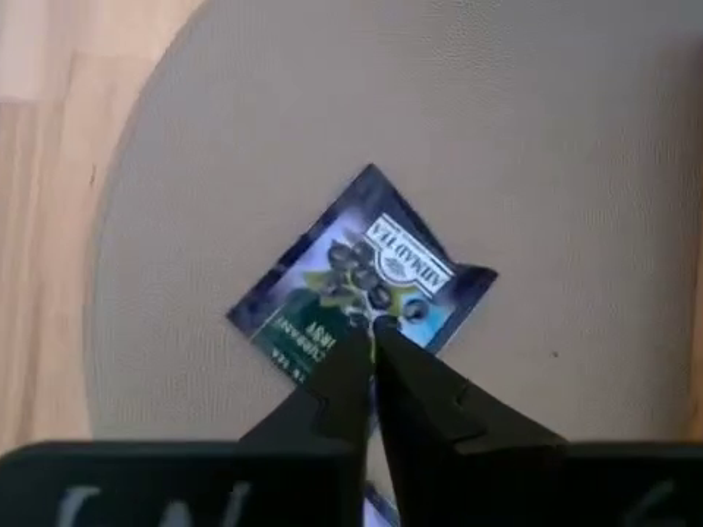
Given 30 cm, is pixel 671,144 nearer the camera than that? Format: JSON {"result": true}
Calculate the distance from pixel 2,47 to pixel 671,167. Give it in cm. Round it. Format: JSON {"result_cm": 25}
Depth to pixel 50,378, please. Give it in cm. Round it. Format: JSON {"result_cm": 15}
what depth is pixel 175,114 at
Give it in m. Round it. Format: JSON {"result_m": 0.17}
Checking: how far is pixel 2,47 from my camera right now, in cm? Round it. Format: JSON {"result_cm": 16}
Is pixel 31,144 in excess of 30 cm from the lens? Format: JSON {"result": false}
